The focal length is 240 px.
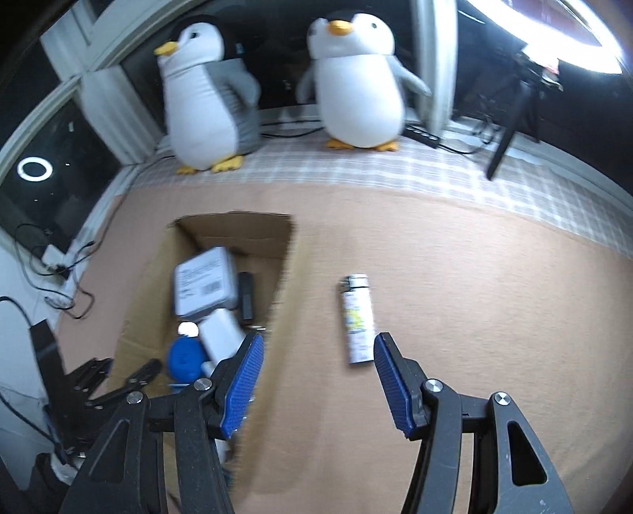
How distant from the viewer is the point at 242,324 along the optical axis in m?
0.221

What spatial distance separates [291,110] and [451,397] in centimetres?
48.4

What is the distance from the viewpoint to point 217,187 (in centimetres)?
34.9

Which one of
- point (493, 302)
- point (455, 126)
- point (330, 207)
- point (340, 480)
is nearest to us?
point (340, 480)

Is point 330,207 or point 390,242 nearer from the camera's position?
point 390,242

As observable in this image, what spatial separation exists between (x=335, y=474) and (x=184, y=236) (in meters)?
0.300

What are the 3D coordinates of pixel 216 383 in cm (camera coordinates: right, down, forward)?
(-3.7, 3.9, 7.6)

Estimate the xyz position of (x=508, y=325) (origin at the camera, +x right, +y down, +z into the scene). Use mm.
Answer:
(186, 50, 180)

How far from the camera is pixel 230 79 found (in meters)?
0.262

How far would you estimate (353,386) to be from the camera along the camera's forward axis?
19.2cm

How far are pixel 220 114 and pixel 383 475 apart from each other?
1.604ft

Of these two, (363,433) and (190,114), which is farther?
(190,114)

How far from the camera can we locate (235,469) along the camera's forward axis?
117mm

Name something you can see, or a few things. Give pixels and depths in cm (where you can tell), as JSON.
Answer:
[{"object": "bright ring light", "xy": [573, 35]}, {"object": "cardboard box", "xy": [154, 285], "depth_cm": 23.0}, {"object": "patterned lighter", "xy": [356, 316], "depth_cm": 20.9}]

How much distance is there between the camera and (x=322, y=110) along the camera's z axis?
283mm

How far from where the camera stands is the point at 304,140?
1.189 ft

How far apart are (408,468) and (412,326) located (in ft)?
0.430

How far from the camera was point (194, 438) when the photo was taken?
0.050 metres
